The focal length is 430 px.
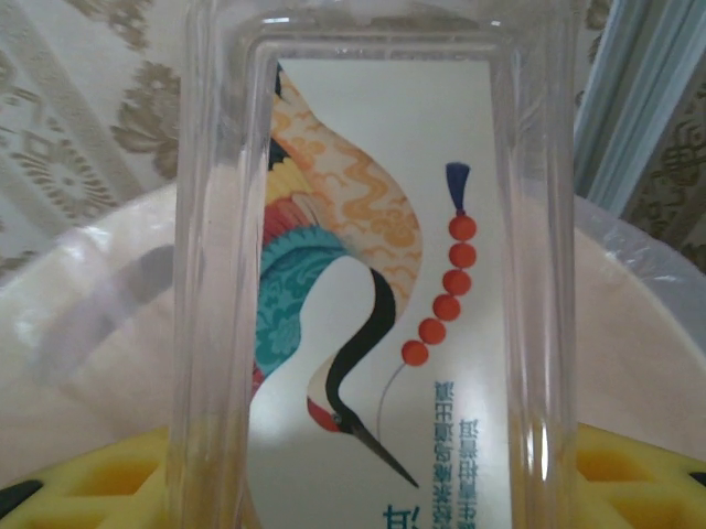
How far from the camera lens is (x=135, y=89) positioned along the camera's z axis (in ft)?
0.705

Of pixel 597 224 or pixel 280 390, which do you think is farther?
pixel 597 224

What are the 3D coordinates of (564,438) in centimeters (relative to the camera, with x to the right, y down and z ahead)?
(3.6, 3.0, 7.3)

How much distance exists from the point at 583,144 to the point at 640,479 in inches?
12.56

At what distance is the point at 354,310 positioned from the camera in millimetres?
64

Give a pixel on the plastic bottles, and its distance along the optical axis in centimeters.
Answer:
(375, 277), 6.5 centimeters

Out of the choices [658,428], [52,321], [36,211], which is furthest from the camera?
[36,211]

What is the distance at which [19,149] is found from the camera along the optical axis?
0.220m

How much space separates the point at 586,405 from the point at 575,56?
223 mm

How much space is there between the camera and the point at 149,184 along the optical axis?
257mm

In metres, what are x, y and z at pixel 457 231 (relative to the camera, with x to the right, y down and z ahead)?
(0.016, -0.005, 0.068)

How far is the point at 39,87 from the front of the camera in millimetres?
202

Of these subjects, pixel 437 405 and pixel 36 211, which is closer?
pixel 437 405

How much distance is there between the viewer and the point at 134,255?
18.8 cm

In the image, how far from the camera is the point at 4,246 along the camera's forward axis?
0.850 feet

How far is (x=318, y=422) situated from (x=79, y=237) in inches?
6.67

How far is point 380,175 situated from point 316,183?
0.010 meters

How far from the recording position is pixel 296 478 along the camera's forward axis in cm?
6.1
